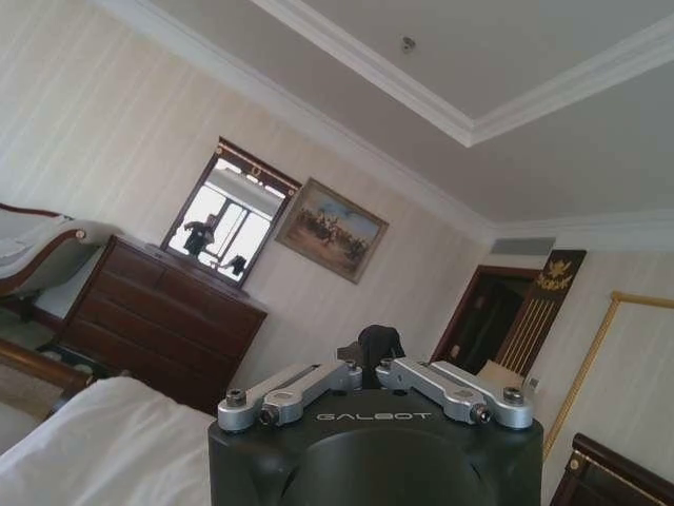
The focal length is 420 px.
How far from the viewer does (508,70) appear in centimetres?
199.9

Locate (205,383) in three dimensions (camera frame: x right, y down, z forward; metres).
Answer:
(-0.888, 0.833, 2.777)

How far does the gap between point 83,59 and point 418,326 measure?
10.684 feet

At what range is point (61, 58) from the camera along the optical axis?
2870 millimetres

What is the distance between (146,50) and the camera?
118.24 inches

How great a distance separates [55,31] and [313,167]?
78.69 inches

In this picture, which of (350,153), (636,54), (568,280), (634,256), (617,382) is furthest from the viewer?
(350,153)

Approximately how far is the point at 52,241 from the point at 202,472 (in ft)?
6.132

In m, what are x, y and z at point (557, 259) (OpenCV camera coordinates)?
(1.471, 0.009, 2.787)

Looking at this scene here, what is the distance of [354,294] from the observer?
3.461 metres

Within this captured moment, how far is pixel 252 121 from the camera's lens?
10.529ft

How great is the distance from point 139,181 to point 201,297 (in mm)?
1027

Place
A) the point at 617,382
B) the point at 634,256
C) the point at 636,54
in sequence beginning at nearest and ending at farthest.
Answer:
the point at 636,54
the point at 617,382
the point at 634,256

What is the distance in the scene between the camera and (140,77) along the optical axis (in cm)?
300.0

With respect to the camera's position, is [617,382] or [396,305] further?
[396,305]

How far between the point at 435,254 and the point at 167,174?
225.4 cm

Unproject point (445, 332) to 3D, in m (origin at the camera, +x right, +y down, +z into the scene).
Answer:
(0.920, 0.635, 3.570)

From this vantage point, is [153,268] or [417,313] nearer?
[153,268]

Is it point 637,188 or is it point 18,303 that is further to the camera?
point 18,303

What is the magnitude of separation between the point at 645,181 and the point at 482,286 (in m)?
1.582

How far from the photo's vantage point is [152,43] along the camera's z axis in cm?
300.9

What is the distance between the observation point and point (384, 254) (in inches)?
138.26

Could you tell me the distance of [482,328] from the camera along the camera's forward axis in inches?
129.98
